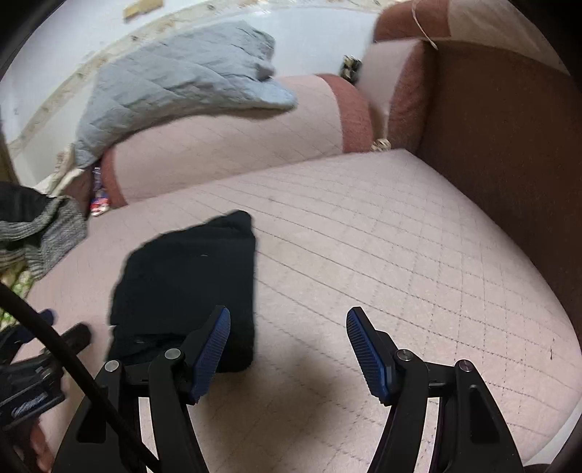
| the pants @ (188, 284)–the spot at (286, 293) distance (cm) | 11 |
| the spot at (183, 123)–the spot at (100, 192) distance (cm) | 37 |
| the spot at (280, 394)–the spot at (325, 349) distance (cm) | 6 |
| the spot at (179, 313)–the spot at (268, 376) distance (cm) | 10 |
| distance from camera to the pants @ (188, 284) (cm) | 21 |
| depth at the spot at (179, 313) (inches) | 7 |
